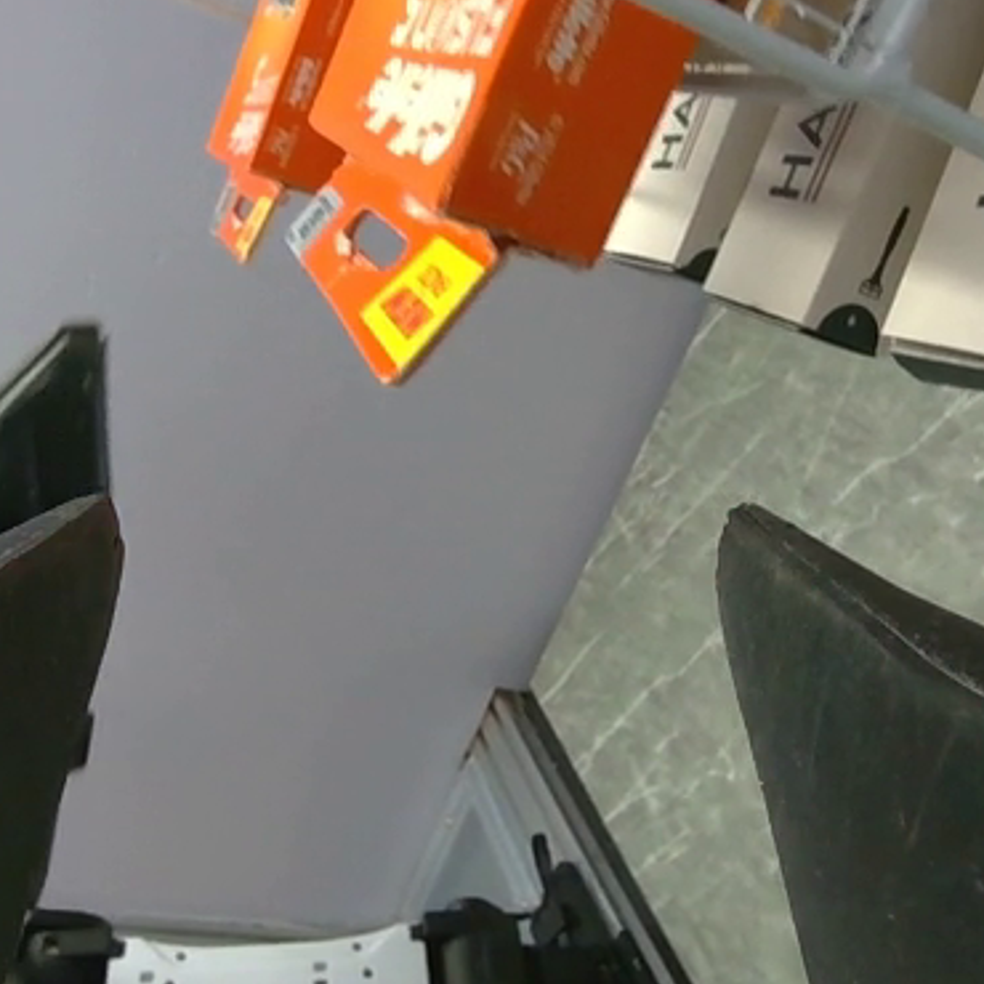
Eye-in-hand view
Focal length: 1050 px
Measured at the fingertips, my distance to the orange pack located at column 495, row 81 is 6.1 cm.
